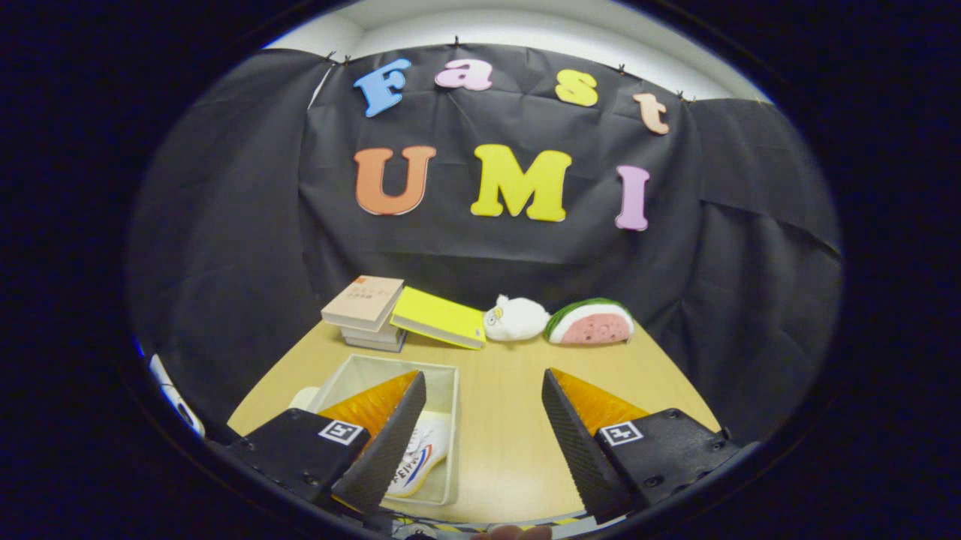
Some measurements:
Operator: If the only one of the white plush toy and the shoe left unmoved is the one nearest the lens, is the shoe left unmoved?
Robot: yes
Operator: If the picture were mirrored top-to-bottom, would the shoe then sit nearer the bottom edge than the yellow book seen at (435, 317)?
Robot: no
